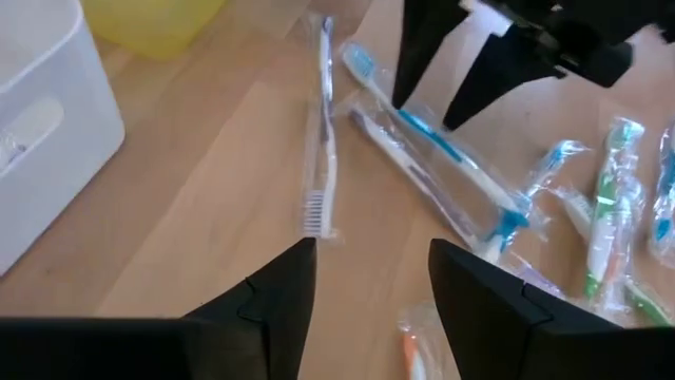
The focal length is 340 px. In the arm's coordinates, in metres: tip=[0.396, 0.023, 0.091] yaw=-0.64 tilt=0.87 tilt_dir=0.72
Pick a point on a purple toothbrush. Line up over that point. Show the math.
Purple toothbrush: pixel (330, 158)
Where the gripper would land: (320, 306)
Gap right in the picture ≈ 0.004 m
Gap up in the picture ≈ 0.094 m
Picture right, in the arm's axes = (cos(yaw), sin(yaw)) = (cos(-0.64), sin(-0.64)) = (0.802, -0.597)
Picture up, in the arm's axes = (-sin(yaw), cos(yaw)) = (0.597, 0.802)
Move = gap right × picture right + gap up × picture up = 0.004 × (0.802, -0.597) + 0.094 × (0.597, 0.802) = (0.059, 0.073) m
Goal = tip + move = (0.396, 0.023) + (0.059, 0.073) = (0.455, 0.096) m
Length of the move = √(0.059² + 0.073²) = 0.094 m
Lined up before moving (within 0.02 m)? 0.094 ≥ 0.02, so no
